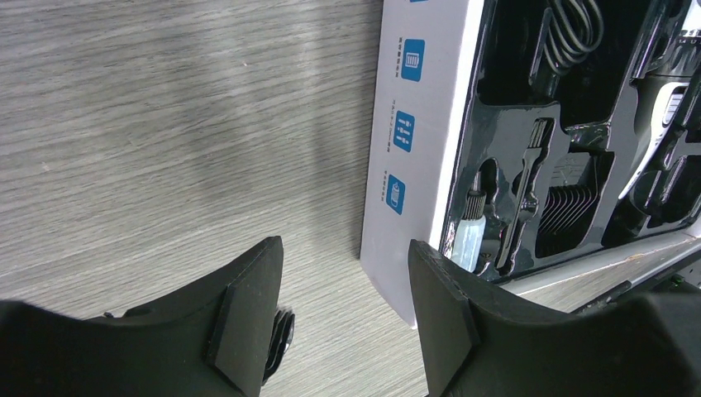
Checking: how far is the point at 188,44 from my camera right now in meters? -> 0.137 m
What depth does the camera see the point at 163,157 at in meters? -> 0.149 m
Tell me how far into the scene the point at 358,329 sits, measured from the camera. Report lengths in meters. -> 0.242 m
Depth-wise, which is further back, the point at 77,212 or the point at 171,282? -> The point at 171,282
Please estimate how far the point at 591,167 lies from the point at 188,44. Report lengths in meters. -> 0.212 m
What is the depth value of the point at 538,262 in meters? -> 0.203 m
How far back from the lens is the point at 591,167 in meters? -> 0.199 m
